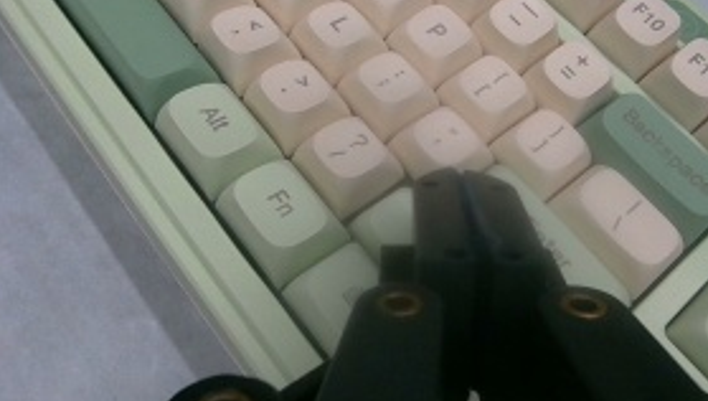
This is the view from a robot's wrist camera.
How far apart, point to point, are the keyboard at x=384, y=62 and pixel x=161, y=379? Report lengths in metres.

About 0.083 m.

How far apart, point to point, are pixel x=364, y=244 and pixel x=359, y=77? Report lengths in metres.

About 0.039 m.

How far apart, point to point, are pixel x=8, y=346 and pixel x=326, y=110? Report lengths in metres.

About 0.080 m.

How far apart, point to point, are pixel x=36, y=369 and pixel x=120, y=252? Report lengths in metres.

About 0.028 m.

